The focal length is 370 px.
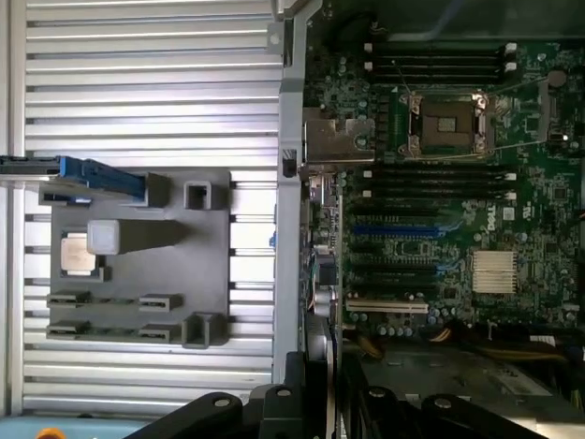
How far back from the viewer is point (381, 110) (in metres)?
0.400

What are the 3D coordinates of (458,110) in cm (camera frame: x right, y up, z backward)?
(18.0, 11.8, -39.7)

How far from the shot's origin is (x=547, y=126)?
392 mm

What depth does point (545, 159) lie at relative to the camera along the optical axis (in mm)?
392

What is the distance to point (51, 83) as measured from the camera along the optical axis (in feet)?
1.494

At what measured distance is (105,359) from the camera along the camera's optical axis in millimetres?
445

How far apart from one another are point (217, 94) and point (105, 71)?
145mm

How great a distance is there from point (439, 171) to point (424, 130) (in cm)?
4.8

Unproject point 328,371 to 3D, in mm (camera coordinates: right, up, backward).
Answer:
(12, -50, -121)

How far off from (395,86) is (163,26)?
28.7cm

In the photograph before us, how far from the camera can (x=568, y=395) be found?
1.072 ft

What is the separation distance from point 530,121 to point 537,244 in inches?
5.25

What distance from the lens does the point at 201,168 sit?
439 millimetres

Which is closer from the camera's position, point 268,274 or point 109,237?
point 109,237

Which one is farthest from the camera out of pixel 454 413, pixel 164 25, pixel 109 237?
pixel 164 25

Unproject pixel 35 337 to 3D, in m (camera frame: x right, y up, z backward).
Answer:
(-0.320, -0.147, -0.452)

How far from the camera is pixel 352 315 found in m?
0.397

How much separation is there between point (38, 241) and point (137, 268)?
0.135 meters

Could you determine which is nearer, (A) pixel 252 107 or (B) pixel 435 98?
(B) pixel 435 98

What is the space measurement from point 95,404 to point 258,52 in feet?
1.537

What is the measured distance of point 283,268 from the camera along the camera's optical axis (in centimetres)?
25.8

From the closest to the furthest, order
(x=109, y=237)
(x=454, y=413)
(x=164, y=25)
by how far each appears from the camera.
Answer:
(x=454, y=413) → (x=109, y=237) → (x=164, y=25)
